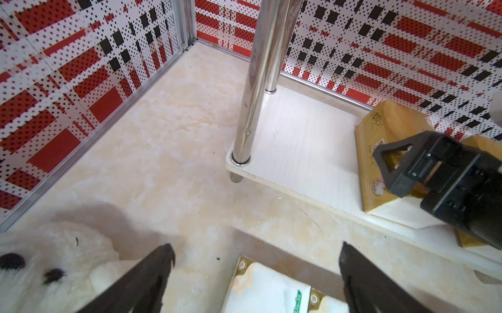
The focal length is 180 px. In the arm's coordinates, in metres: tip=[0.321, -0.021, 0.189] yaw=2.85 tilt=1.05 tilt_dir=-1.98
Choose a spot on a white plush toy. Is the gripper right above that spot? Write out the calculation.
White plush toy: pixel (54, 257)
Spot straight below the gripper: (228, 267)
Error right in the picture ≈ -0.165 m
Error up in the picture ≈ 0.004 m
Picture right, in the arm's axes = (cos(yaw), sin(yaw)) = (cos(2.85), sin(2.85)) = (-0.958, 0.287)
Picture up, in the arm's axes = (-sin(yaw), cos(yaw)) = (-0.287, -0.958)
Move = error right × picture right + error up × picture up = -0.165 × (-0.958, 0.287) + 0.004 × (-0.287, -0.958) = (0.157, -0.051) m
Goal = tip + move = (0.321, -0.021) + (0.157, -0.051) = (0.478, -0.072) m
Distance to move = √(0.157² + (-0.051)²) = 0.165 m
Lined up (within 0.02 m)? 0.165 ≥ 0.02, so no
